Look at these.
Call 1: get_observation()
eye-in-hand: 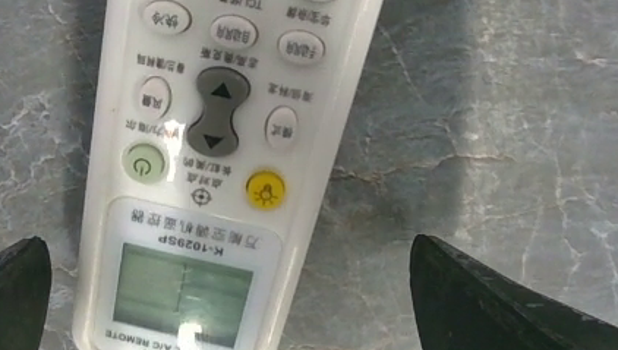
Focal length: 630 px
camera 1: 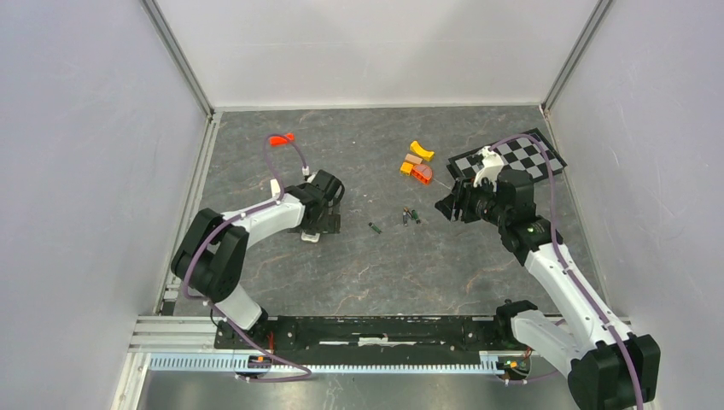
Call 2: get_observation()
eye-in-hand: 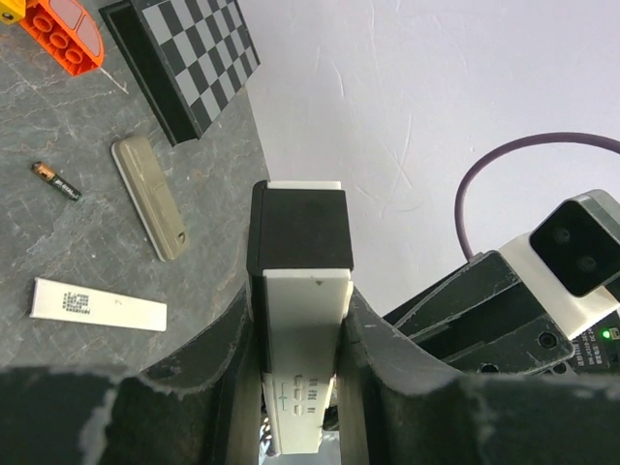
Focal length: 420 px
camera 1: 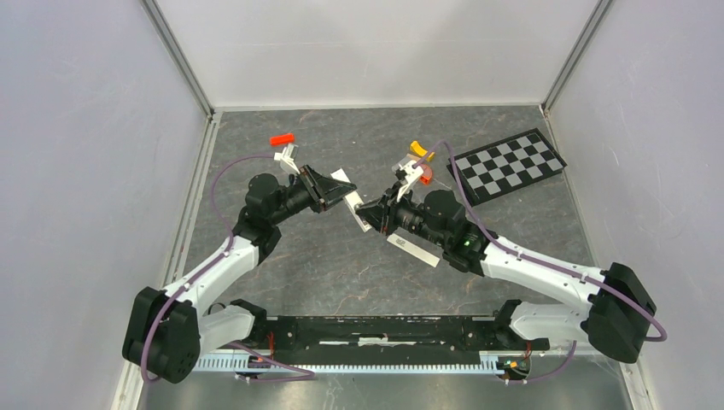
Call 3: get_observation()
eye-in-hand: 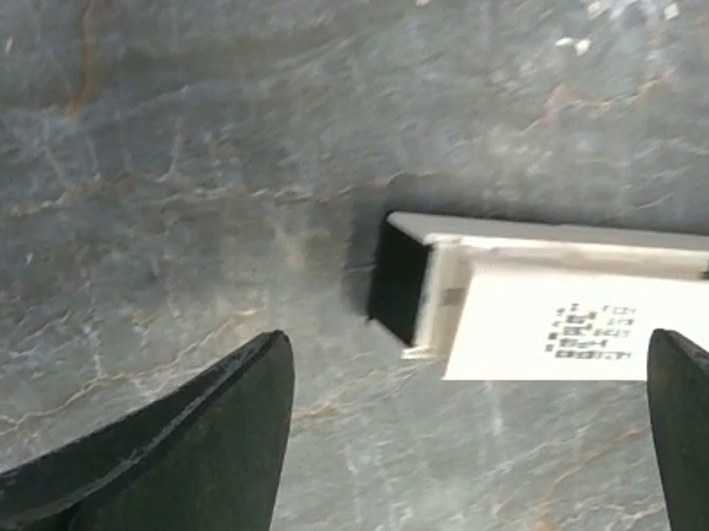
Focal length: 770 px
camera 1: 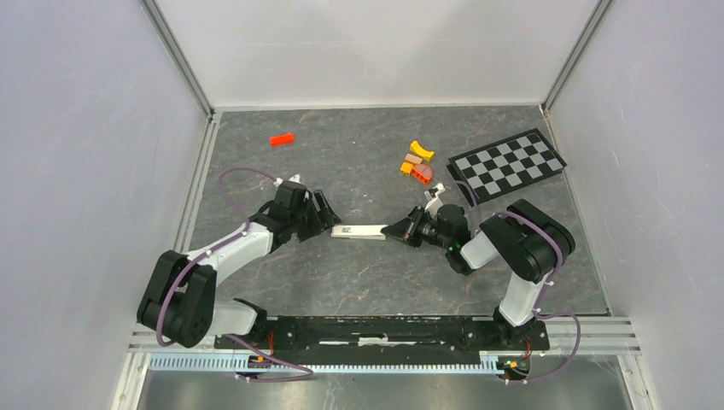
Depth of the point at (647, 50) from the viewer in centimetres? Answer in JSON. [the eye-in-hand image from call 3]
{"value_cm": 19.7}
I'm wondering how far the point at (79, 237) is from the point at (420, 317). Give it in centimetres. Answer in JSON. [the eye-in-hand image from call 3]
{"value_cm": 7.0}
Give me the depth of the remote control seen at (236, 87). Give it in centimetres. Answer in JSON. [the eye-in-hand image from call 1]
{"value_cm": 11.7}
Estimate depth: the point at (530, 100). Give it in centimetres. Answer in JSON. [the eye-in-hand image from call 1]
{"value_cm": 14.4}
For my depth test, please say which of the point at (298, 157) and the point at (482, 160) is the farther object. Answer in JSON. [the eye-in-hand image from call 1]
{"value": "point at (482, 160)"}
